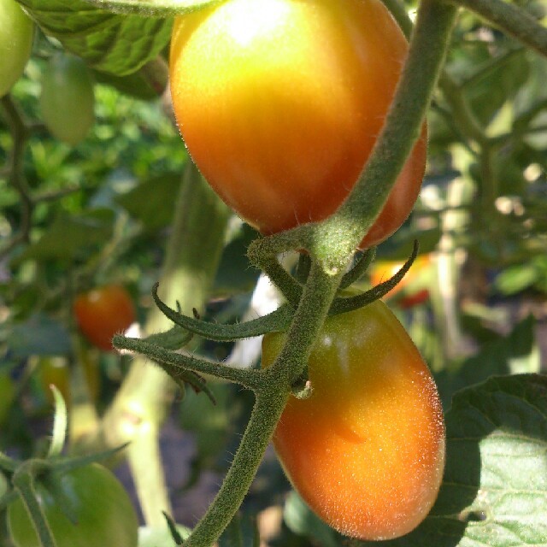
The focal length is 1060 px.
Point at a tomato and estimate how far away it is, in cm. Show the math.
Location: (363, 427)
Endpoints: (351, 311), (375, 538)
Span in pixels = sqrt((375 - 351)^2 + (538 - 311)^2) = 228 px
True span: about 3.6 cm
Depth = focal length * true span / span in pixels = 1060 * 3.6 / 228 = 16.7 cm
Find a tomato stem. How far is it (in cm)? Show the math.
Location: (191, 363)
Endpoints: (115, 343), (259, 382)
Span in pixels = sqrt((259 - 115)^2 + (382 - 343)^2) = 149 px
True span: about 2.2 cm
Depth = focal length * true span / span in pixels = 1060 * 2.2 / 149 = 15.7 cm
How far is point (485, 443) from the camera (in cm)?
19.8
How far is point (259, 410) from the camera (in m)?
0.152
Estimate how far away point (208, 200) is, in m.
0.242
